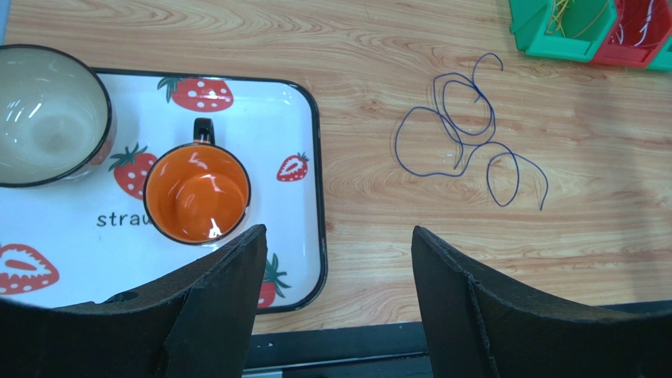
### Viewing the camera frame through a mirror by mistake, on which side of the gripper would the orange mug seem to be, left or right?
right

### In the camera image, if the gripper moves a little to the left, is it moving toward or away from the orange mug?
toward

### If the camera swivels sideways, in which direction, left or right, is the bowl located at [47, 126] lost before it is ever centred?
right

